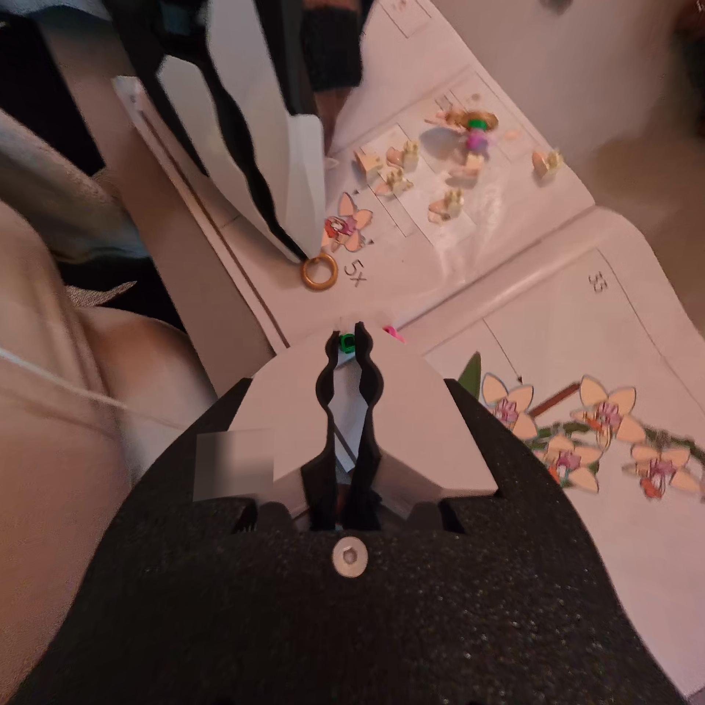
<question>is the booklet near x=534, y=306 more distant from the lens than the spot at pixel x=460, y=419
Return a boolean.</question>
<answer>true</answer>
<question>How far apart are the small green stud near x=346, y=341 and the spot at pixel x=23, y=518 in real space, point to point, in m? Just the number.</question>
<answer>0.139</answer>
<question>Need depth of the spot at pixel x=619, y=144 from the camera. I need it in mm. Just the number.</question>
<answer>153</answer>
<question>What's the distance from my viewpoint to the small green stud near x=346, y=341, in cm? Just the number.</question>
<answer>15.1</answer>
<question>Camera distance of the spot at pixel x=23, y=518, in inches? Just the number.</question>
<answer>4.1</answer>
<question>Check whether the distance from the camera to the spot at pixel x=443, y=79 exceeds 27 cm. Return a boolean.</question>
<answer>false</answer>
